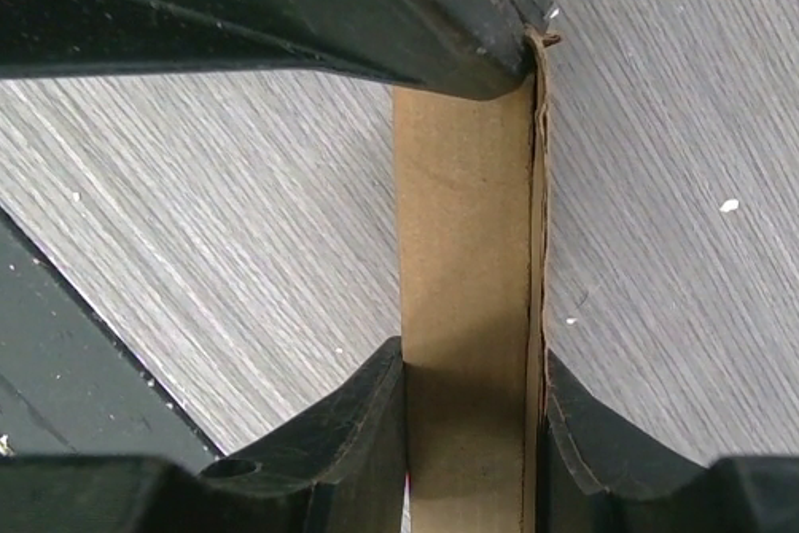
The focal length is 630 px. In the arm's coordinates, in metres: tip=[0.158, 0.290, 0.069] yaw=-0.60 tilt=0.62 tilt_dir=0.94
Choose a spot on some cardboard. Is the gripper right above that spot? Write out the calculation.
Cardboard: pixel (471, 182)
Going straight down, the gripper lands at: (468, 356)
Gap right in the picture ≈ 0.001 m
Gap up in the picture ≈ 0.044 m
Picture right, in the arm's axes = (cos(yaw), sin(yaw)) = (cos(-0.60), sin(-0.60)) = (0.825, -0.565)
Picture up, in the arm's axes = (-sin(yaw), cos(yaw)) = (0.565, 0.825)
Move = gap right × picture right + gap up × picture up = 0.001 × (0.825, -0.565) + 0.044 × (0.565, 0.825) = (0.026, 0.036) m
Target = tip + move = (0.158, 0.290) + (0.026, 0.036) = (0.184, 0.326) m
Distance to move = √(0.026² + 0.036²) = 0.044 m
Lined up (within 0.02 m)? 0.044 ≥ 0.02, so no
